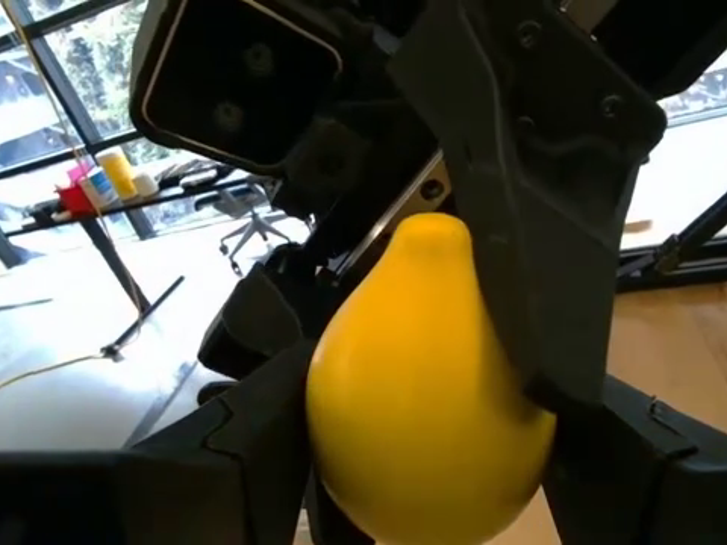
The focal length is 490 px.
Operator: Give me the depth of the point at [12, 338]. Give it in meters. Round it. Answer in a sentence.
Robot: The range from the camera to the point at [12, 338] is 3.1 metres.
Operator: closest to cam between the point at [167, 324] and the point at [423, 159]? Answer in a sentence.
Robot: Looking at the point at [167, 324] and the point at [423, 159], what sits nearer the lens is the point at [423, 159].
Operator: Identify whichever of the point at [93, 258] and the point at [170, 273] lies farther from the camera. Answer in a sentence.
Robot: Ranking the point at [93, 258] and the point at [170, 273] by depth, the farther comes out as the point at [93, 258].
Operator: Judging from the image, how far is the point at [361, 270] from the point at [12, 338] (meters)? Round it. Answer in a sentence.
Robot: The point at [361, 270] and the point at [12, 338] are 3.7 metres apart.
